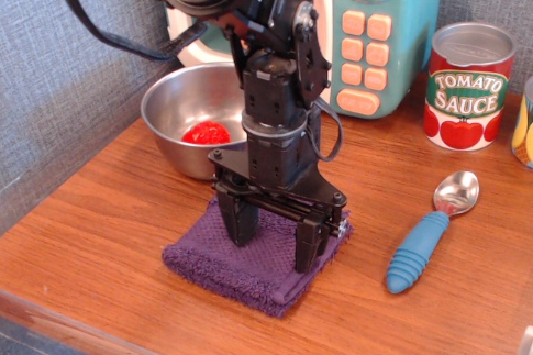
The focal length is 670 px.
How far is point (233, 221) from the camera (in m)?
0.463
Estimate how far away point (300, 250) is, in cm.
44.4
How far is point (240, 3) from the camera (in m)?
0.284
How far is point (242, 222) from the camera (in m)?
0.474
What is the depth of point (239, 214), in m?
0.466
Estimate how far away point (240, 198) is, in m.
0.458
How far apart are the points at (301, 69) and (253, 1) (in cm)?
5.9
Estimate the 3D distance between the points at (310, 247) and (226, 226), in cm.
7.1
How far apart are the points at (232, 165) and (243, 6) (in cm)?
14.8
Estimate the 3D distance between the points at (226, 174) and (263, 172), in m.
0.041
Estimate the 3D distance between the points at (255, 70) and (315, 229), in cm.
10.6
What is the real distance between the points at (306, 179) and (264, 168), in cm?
3.0
